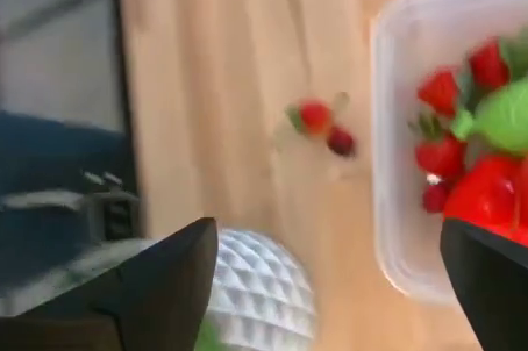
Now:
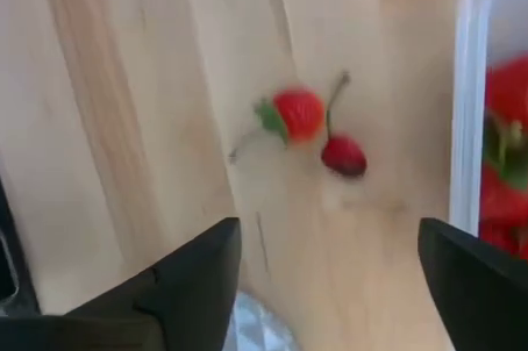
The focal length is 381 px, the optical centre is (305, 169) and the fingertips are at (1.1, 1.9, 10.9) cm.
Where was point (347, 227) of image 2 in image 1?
[343, 192]
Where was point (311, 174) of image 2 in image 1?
[321, 157]
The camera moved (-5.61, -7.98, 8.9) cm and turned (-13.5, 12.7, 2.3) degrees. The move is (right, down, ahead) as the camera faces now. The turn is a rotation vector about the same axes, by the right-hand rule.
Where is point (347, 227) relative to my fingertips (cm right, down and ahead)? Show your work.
Match in image 1: (343, 192)
Lens distortion: small
Corrected for the turn = (343, 192) rotated by (13.5, -12.7, -2.3) degrees = (257, 101)
Disparity in y = 101 - 227 = -126 px
Pixels from centre = 101 - 169 = -68 px
Depth = (focal length * move down - pixels from centre * move ahead) / disparity = (381 * (-7.98) - (-68) * 8.9) / (-126) = (-3040.38 - (-605.2)) / (-126) = -2435.18 / (-126) = 19.3 cm
Right of the camera = (x - centre x) * depth / focal length = (347 - 305) * 19.3 / 381 = 2.1 cm
Down from the camera = (y - centre y) * depth / focal length = (227 - 169) * 19.3 / 381 = 2.9 cm
From the fingertips = (right, down, depth) - fingertips = (2.1, 2.9, 19.3) - (1.1, 1.9, 10.9) = (1.0, 1.0, 8.4) cm
Is that point where the fingertips would close? no
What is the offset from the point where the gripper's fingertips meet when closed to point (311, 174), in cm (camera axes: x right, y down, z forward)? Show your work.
Match in image 1: (321, 157)
Lens distortion: small
Corrected for the turn = (321, 157) rotated by (13.5, -12.7, -2.3) degrees = (232, 65)
Disparity in y = 65 - 174 = -109 px
Pixels from centre = 65 - 169 = -104 px
Depth = (focal length * move down - pixels from centre * move ahead) / disparity = (381 * (-7.98) - (-104) * 8.9) / (-109) = (-3040.38 - (-925.6)) / (-109) = -2114.78 / (-109) = 19.4 cm
Right of the camera = (x - centre x) * depth / focal length = (311 - 305) * 19.4 / 381 = 0.3 cm
Down from the camera = (y - centre y) * depth / focal length = (174 - 169) * 19.4 / 381 = 0.3 cm
From the fingertips = (right, down, depth) - fingertips = (0.3, 0.3, 19.4) - (1.1, 1.9, 10.9) = (-0.8, -1.6, 8.5) cm
Is that point where the fingertips would close? no
